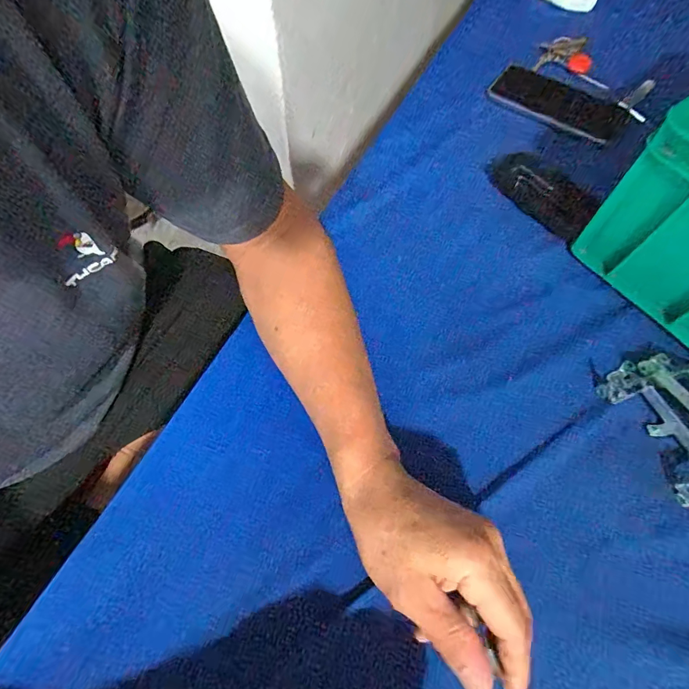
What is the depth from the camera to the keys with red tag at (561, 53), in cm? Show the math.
Edge pixels: (536, 61), (590, 65)
True size across the line of sight: about 7.3 cm
Size in the image = sqrt((590 - 536)^2 + (65 - 61)^2) = 54 px
Focal length: about 410 px
Depth = focal length * true size / size in the image = 410 * 7.3 / 54 = 55.4 cm
